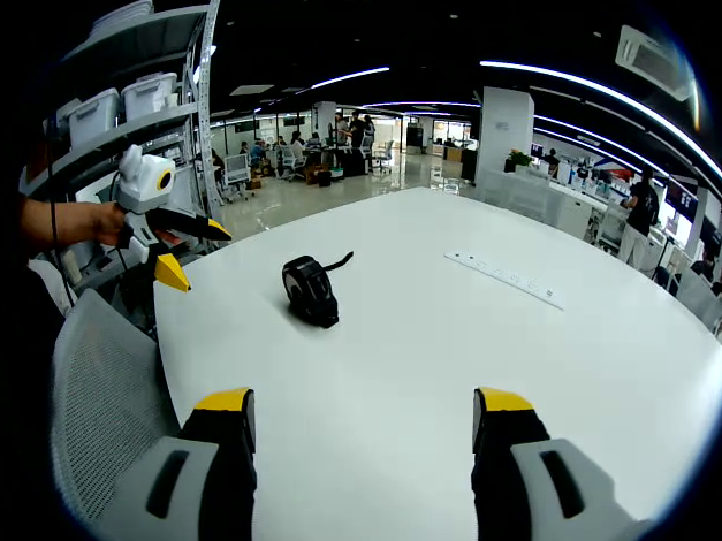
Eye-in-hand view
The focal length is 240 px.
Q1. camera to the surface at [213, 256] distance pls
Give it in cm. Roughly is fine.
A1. 56 centimeters.

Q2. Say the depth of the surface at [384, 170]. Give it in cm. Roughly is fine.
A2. 532 centimeters.

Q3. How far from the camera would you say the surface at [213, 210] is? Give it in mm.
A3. 921 millimeters.

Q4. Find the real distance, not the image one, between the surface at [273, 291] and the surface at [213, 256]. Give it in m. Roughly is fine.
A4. 0.28 meters.

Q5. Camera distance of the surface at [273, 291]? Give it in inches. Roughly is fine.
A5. 17 inches.

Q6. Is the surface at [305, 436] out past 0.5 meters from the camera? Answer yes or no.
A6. No.

